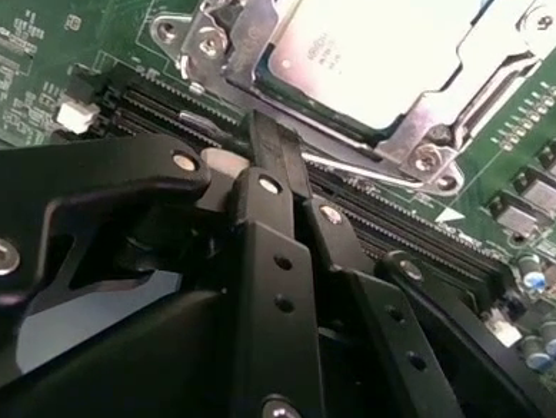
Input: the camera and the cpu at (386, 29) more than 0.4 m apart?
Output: no
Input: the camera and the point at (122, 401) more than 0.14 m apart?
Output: no
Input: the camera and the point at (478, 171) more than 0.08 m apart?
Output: yes
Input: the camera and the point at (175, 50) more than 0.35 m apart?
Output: no
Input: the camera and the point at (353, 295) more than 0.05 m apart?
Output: yes
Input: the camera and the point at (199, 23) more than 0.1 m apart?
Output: yes
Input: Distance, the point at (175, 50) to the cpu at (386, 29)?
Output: around 0.059 m
